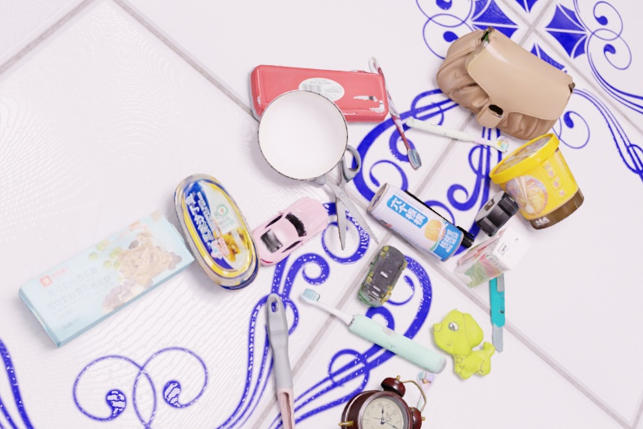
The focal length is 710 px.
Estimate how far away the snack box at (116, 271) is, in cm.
81.2
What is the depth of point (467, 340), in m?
0.995
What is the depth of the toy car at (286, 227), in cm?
93.7
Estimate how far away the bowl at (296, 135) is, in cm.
94.4
